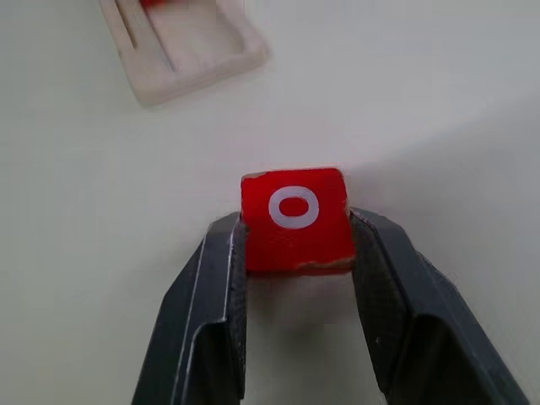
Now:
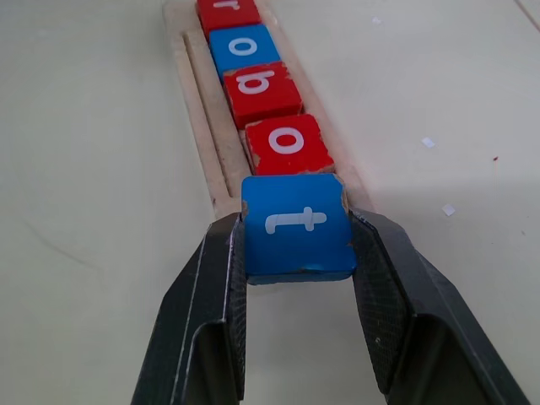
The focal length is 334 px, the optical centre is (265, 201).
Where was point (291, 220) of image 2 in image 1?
moved
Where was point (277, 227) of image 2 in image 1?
moved
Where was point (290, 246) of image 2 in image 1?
moved
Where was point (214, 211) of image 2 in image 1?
[155, 43]
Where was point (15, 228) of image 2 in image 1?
out of view
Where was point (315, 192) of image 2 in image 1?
moved
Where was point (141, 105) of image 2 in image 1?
out of view
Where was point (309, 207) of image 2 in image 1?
moved
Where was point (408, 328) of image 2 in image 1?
on the gripper
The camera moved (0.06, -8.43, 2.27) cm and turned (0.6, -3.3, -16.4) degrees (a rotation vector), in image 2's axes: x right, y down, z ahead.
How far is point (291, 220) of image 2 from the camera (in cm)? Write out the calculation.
Same point in image 1: it moved, so can't triangulate
Depth by eye: about 9.6 cm
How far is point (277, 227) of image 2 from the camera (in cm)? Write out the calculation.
Same point in image 1: it moved, so can't triangulate
Depth by eye: about 9.5 cm
